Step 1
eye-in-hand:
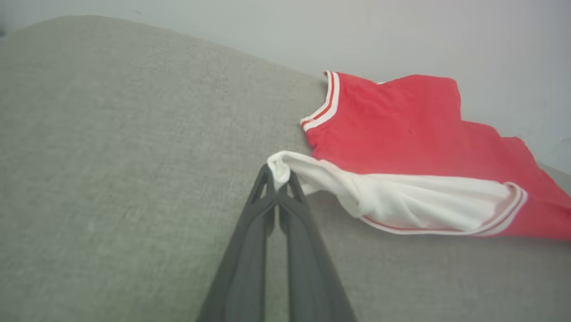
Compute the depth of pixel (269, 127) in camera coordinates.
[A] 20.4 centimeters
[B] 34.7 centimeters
[A] 20.4 centimeters
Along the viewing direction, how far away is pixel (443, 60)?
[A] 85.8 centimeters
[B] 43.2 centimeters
[B] 43.2 centimeters
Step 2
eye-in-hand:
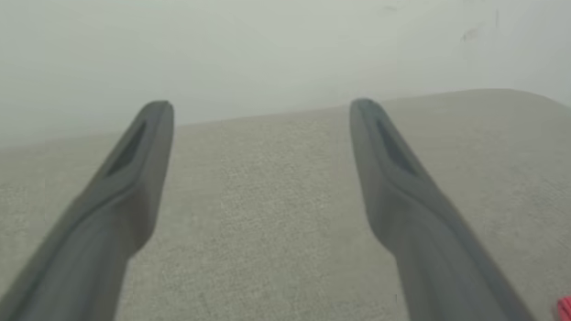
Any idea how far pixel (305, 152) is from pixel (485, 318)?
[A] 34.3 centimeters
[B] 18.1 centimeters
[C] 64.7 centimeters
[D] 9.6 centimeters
[A] 34.3 centimeters
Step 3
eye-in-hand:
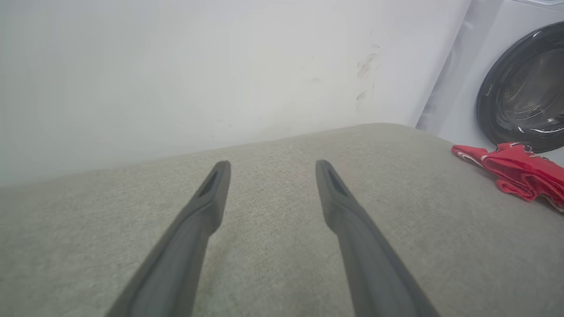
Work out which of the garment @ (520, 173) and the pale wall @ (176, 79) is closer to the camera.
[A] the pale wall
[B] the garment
[B] the garment
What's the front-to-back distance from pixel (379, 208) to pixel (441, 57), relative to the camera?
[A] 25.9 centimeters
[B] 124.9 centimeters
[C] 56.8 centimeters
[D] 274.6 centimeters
[C] 56.8 centimeters
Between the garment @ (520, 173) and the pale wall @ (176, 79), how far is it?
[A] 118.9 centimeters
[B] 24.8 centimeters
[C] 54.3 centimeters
[C] 54.3 centimeters
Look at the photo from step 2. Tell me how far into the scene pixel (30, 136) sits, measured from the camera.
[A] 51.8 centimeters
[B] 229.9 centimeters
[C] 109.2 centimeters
[A] 51.8 centimeters
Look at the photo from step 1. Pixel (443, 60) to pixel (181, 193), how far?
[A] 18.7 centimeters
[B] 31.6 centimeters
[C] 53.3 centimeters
[C] 53.3 centimeters
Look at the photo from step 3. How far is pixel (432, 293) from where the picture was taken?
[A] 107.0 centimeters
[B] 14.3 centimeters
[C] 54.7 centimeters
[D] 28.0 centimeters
[B] 14.3 centimeters
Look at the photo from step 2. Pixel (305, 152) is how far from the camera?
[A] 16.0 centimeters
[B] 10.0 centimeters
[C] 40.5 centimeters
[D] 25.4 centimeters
[C] 40.5 centimeters
